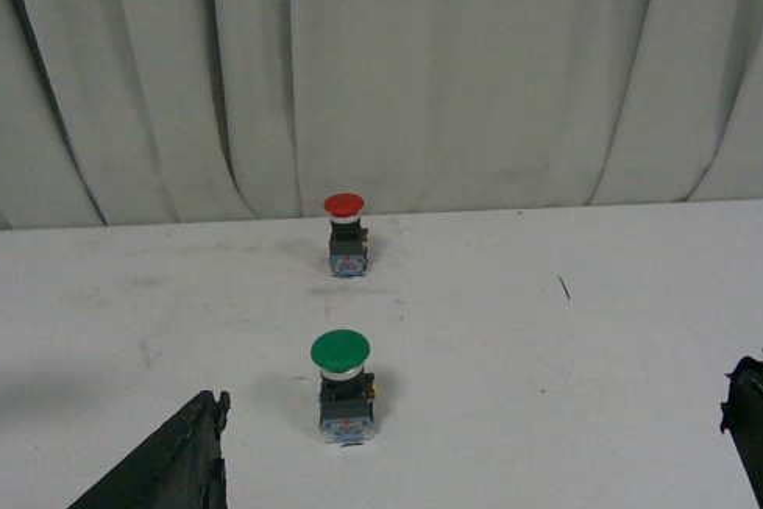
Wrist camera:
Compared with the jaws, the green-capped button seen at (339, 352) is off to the left.
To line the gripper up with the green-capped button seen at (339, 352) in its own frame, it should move 0.049 metres to the left and 0.186 metres down.
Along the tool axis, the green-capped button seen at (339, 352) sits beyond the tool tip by 0.240 metres.
